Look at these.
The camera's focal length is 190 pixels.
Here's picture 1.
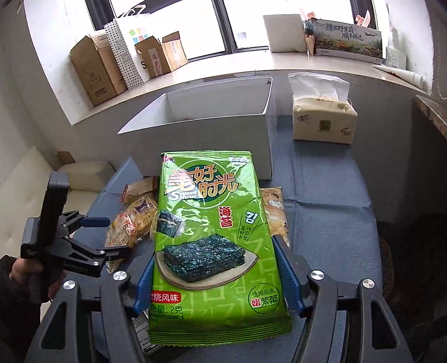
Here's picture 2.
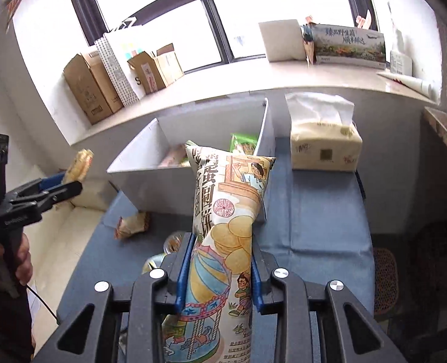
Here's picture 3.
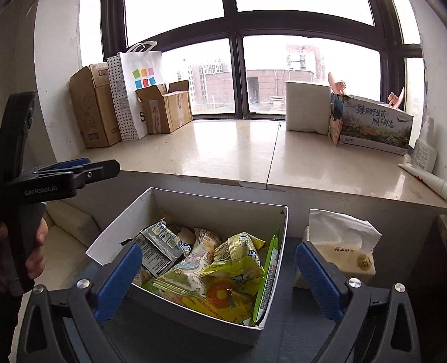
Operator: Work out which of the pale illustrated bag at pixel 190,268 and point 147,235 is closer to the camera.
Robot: Should be the pale illustrated bag at pixel 190,268.
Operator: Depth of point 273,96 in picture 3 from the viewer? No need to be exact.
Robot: The camera is 779 millimetres from point 273,96 in picture 3.
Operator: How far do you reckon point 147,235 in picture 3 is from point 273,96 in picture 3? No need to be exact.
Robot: That's roughly 776 millimetres.
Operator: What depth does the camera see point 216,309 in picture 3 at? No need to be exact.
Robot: That's 240 millimetres.
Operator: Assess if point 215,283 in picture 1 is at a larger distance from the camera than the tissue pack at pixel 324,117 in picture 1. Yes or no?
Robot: no
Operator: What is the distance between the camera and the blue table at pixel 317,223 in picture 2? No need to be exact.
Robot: About 256 millimetres.
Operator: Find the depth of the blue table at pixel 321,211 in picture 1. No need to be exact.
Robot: Somewhere near 242 millimetres.
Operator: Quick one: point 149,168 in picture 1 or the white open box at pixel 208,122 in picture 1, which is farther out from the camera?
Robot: Point 149,168 in picture 1, by depth.
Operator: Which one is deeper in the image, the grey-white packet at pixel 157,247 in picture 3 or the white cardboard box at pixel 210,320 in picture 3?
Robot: That's the grey-white packet.
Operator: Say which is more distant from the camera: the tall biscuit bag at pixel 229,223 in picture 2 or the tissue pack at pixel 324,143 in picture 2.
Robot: I'd go with the tissue pack.
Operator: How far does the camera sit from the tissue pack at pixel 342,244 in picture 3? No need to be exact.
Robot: 246 millimetres or so.
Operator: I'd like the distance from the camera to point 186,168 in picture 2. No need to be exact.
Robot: 243 millimetres.
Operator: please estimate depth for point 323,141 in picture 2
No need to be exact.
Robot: 283 millimetres from the camera.
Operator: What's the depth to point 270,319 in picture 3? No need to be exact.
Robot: Looks like 235 millimetres.
